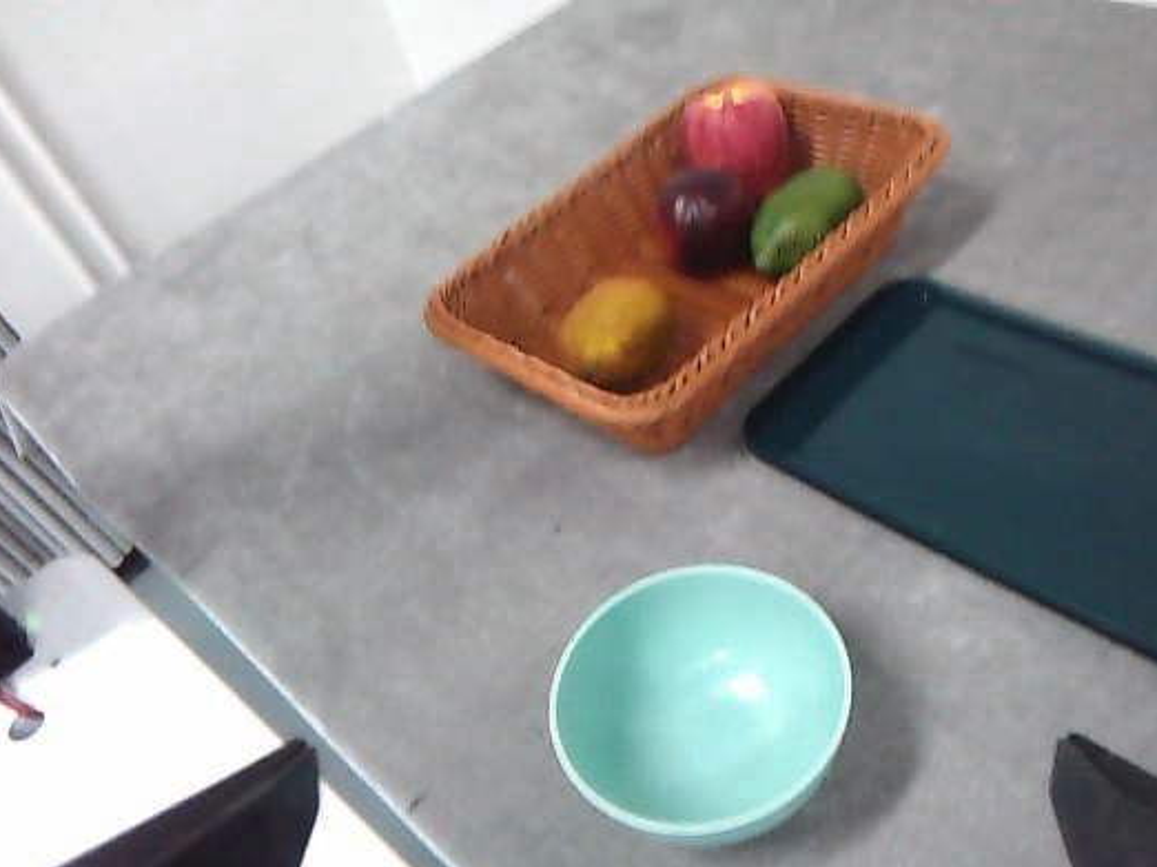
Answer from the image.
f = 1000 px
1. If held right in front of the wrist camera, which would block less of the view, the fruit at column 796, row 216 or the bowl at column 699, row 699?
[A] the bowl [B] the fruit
[B] the fruit
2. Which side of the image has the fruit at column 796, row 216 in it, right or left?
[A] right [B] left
[A] right
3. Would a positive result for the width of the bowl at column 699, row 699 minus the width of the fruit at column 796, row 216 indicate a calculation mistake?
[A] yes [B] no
[B] no
